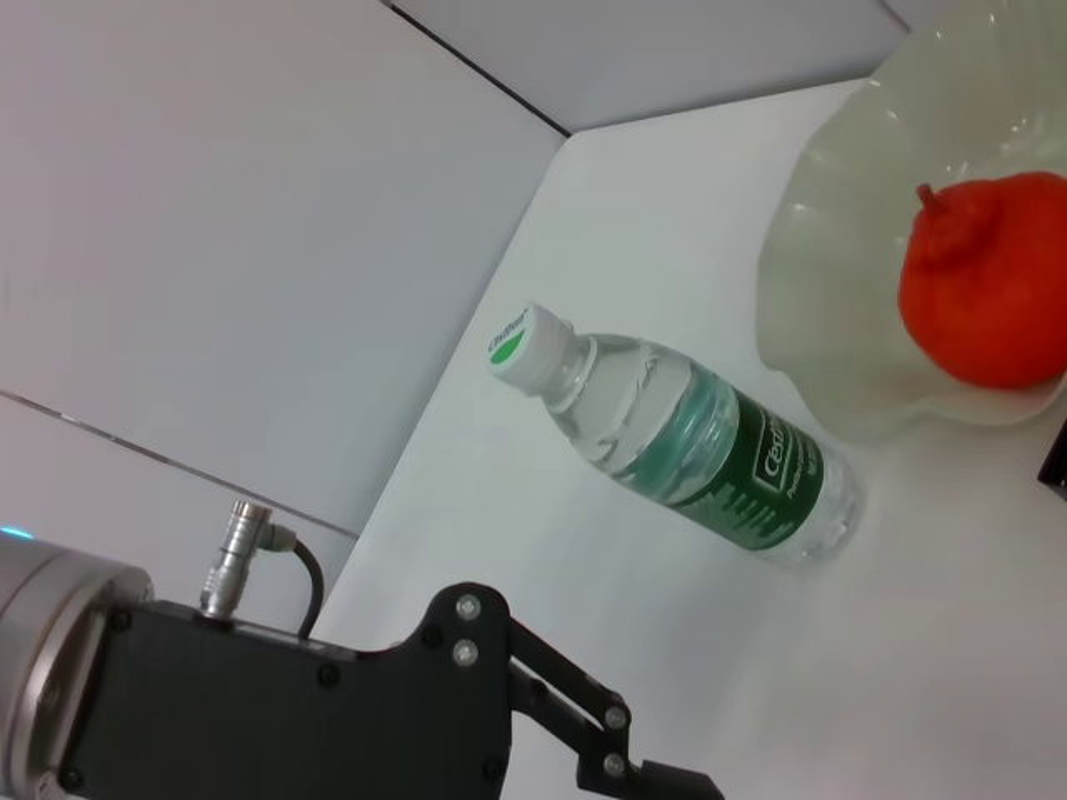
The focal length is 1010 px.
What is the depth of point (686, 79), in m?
0.696
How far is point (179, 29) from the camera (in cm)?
74.0
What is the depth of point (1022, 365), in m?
0.374
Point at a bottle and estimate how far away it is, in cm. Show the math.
Pixel: (646, 415)
Opposite edges: (638, 492), (710, 370)
Size in pixels = sqrt((710 - 638)^2 + (492 - 370)^2) = 142 px
Actual size: about 5.7 cm
Distance = focal length * actual size / size in pixels = 1010 * 5.7 / 142 = 40.5 cm
